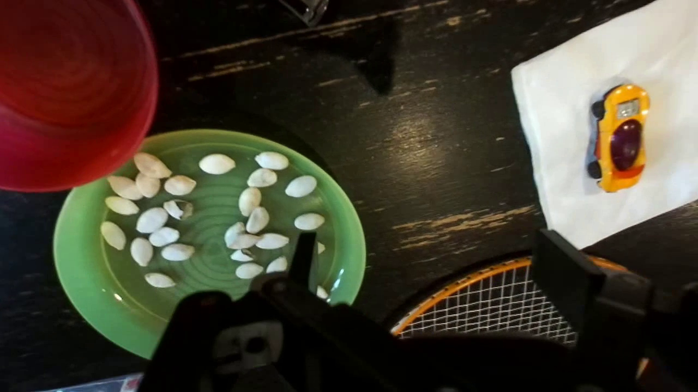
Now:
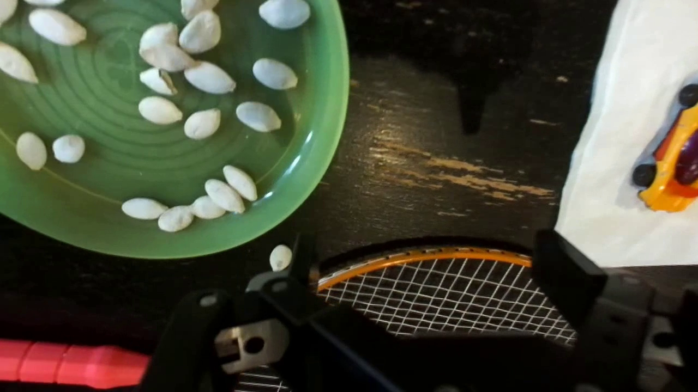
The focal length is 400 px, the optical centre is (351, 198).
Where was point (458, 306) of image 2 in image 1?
[501, 308]
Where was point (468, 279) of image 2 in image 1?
[499, 287]
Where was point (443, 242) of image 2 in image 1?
[470, 268]
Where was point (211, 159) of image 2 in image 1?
hidden
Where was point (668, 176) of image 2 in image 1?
[610, 167]
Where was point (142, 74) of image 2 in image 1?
[232, 255]
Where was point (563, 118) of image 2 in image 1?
[514, 160]
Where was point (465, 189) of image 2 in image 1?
[467, 231]
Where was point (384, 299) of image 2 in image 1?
[443, 324]
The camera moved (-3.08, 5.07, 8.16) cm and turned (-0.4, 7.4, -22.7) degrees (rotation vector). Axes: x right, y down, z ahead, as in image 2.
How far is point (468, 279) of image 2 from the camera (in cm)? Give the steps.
Same point in image 1: (499, 287)
Lens distortion: small
Corrected for the turn = (499, 287) rotated by (0.4, -7.4, 22.7) degrees = (401, 320)
Parallax in x = 401 - 468 = -67 px
Pixels from centre = 401 - 351 = 50 px
Depth = (focal length · move right - pixels from centre · move ahead) / parallax = (400 · (-3.08) - 50 · 8.16) / (-67) = (-1232 - 408) / (-67) = -1640 / (-67) = 24.5 cm
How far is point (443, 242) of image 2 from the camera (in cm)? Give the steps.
Same point in image 1: (470, 268)
Lens distortion: small
Corrected for the turn = (470, 268) rotated by (0.4, -7.4, 22.7) degrees = (382, 293)
Parallax in x = 382 - 443 = -61 px
Pixels from centre = 382 - 351 = 31 px
Depth = (focal length · move right - pixels from centre · move ahead) / parallax = (400 · (-3.08) - 31 · 8.16) / (-61) = (-1232 - 252.96) / (-61) = -1484.96 / (-61) = 24.3 cm
